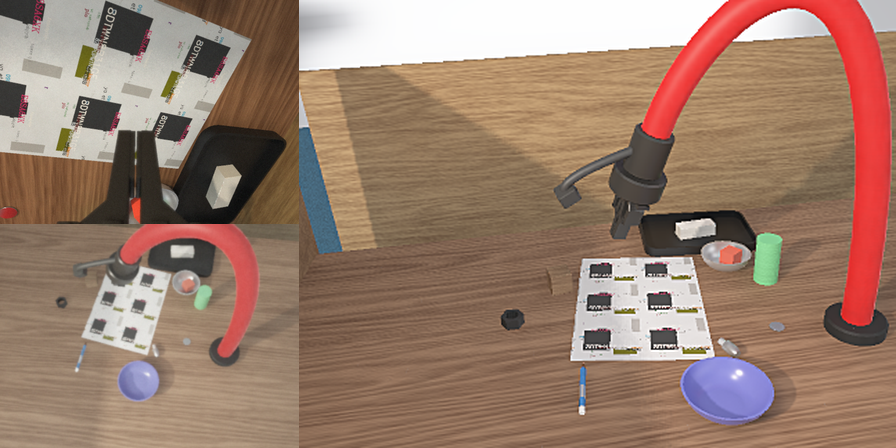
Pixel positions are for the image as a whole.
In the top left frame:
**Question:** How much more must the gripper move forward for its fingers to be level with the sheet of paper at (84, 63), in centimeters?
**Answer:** 11.5 cm

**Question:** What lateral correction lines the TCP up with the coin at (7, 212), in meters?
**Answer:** 0.176 m to the left

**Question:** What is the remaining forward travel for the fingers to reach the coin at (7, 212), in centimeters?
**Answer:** 3.5 cm

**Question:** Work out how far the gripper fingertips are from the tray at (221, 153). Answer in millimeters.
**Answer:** 264 mm

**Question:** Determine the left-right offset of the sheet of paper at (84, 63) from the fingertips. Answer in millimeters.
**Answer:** 55 mm to the left

